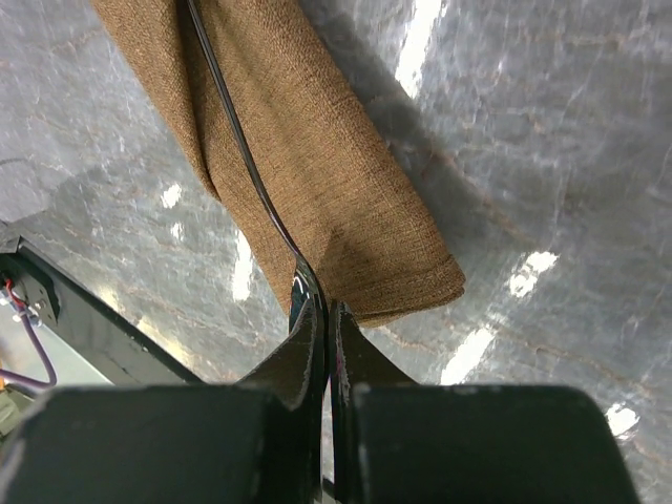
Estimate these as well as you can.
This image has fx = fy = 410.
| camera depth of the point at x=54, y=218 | 335 mm |
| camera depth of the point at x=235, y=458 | 31 mm |
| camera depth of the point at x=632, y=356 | 137 mm |
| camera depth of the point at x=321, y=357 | 98 mm |
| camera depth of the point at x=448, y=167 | 140 mm |
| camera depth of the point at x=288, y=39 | 131 mm |
